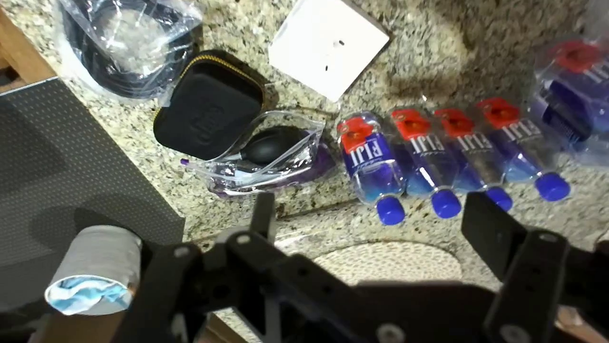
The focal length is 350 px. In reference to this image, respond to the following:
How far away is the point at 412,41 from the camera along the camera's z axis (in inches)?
17.56

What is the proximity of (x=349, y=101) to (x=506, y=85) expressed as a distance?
0.23 m

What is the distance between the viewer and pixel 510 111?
46.0cm

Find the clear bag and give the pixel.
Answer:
(273, 179)

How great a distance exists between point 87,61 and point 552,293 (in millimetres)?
459

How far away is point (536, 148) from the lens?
413 mm

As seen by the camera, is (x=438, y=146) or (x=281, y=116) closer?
(x=438, y=146)

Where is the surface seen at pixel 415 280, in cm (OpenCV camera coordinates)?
(20.2, 20.0, 64.7)

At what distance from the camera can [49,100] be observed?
1.36 meters

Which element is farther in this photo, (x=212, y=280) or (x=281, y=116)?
(x=281, y=116)

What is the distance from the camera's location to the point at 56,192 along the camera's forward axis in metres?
1.70

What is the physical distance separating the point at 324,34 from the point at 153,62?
20.2 centimetres

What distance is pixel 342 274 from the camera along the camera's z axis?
1.964 feet

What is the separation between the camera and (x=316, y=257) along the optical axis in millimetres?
559

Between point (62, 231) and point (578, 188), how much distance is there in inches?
87.88

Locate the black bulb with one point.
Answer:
[270, 146]

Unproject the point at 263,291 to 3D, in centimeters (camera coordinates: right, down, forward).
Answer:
(-1.2, 3.3, 9.7)

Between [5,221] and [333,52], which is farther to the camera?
[5,221]

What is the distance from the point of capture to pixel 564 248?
4.35 inches

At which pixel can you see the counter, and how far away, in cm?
(418, 42), 44.8 cm
